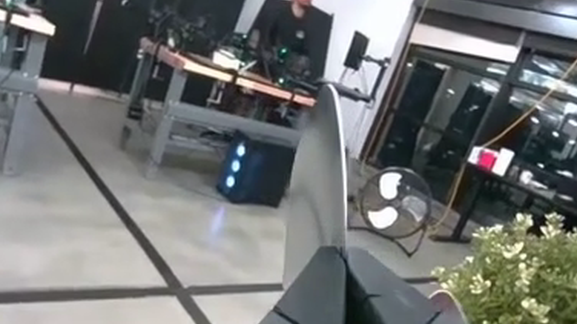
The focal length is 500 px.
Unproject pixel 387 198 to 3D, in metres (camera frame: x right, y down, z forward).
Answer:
(0.878, 0.329, 4.384)

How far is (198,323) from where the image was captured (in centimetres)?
220.6

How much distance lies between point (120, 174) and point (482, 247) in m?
3.396

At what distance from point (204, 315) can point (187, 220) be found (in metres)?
1.091

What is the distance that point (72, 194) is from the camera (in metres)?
2.946

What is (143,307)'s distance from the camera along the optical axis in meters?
2.149

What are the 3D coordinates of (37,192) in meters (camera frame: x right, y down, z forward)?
(-1.398, 0.173, 2.783)

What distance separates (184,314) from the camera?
222.3 centimetres

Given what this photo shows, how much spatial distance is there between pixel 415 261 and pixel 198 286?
6.928 ft

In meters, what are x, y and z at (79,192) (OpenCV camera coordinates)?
(-1.258, 0.187, 3.000)

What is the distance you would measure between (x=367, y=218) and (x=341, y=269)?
4.436 m

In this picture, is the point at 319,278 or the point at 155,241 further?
the point at 155,241

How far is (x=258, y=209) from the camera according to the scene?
4.062 m

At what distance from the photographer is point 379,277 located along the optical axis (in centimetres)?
8.6

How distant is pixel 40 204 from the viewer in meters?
2.662

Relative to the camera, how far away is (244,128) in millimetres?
3913

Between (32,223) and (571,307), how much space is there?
2.525m

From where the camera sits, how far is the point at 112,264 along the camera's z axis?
93.63 inches

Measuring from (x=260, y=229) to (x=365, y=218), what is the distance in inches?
47.61
